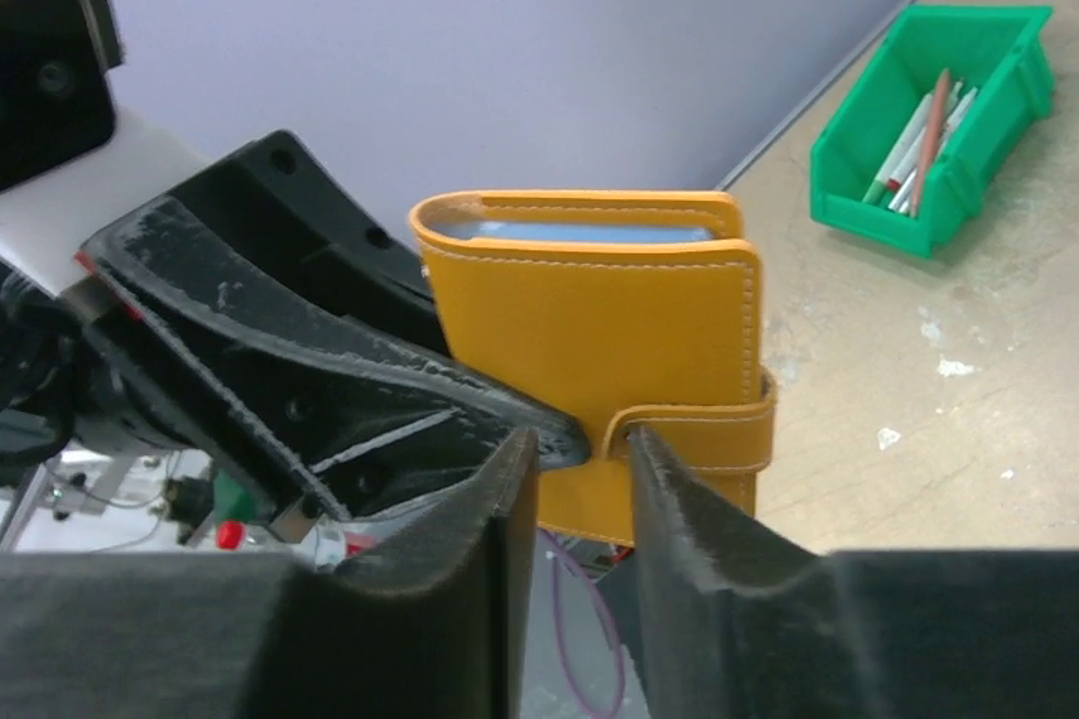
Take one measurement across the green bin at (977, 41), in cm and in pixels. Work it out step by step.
Real span ≈ 13.2 cm
Opposite edges: (865, 69), (1002, 160)
Span in the image = √((1002 − 865)² + (160 − 69)²) = 164 px
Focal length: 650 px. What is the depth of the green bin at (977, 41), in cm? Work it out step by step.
Depth = focal length × real span / span in the image = 650 × 13.2 / 164 = 52.3 cm
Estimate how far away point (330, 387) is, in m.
0.175
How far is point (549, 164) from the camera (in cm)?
69.7
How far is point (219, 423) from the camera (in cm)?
17.7
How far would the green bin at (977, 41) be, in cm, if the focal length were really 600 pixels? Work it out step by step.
Depth = focal length × real span / span in the image = 600 × 13.2 / 164 = 48.3 cm
